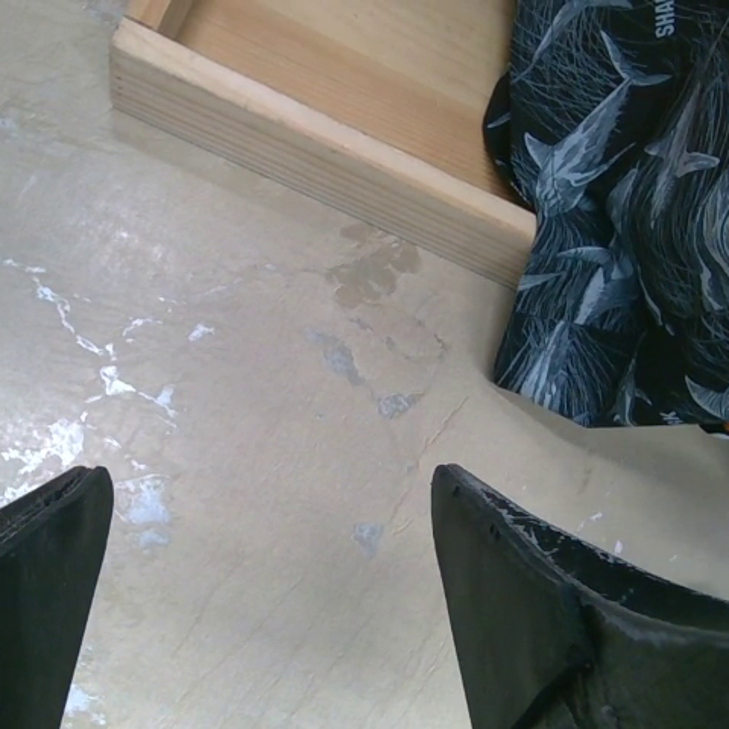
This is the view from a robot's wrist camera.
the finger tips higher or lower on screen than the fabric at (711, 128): lower
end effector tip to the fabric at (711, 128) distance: 241 mm
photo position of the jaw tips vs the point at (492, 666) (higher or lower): higher
